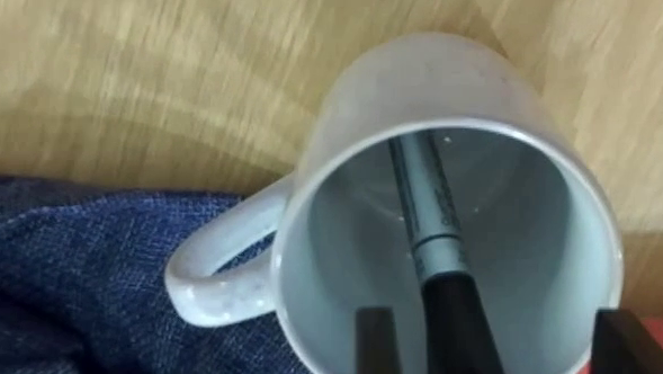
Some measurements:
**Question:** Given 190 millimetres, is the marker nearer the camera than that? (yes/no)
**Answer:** no

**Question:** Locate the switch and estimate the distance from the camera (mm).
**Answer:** switch not found

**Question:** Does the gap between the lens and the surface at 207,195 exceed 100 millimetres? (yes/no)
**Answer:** yes

